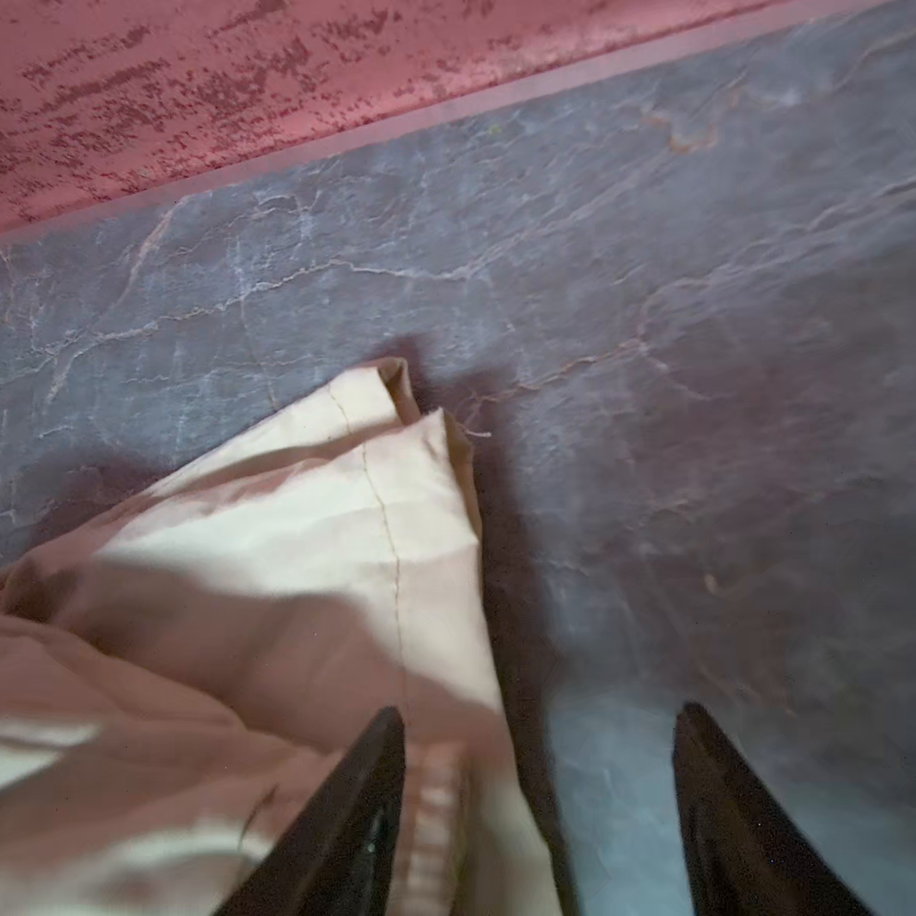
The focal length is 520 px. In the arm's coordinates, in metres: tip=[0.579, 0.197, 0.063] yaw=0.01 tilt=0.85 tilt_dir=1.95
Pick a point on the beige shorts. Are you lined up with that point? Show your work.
Beige shorts: at (299, 556)
Spot straight below the gripper: (587, 707)
Gap right in the picture ≈ -0.085 m
Gap up in the picture ≈ 0.037 m
Picture right, in the arm's axes = (cos(yaw), sin(yaw)) = (cos(0.01), sin(0.01)) = (1.000, 0.010)
Picture up, in the arm's axes = (-sin(yaw), cos(yaw)) = (-0.010, 1.000)
Move = gap right · picture right + gap up · picture up = -0.085 · (1.000, 0.010) + 0.037 · (-0.010, 1.000) = (-0.085, 0.036) m
Goal = tip + move = (0.579, 0.197) + (-0.085, 0.036) = (0.494, 0.233) m
Length of the move = √((-0.085)² + 0.036²) = 0.092 m
Lined up (within 0.02 m)? 0.092 ≥ 0.02, so no
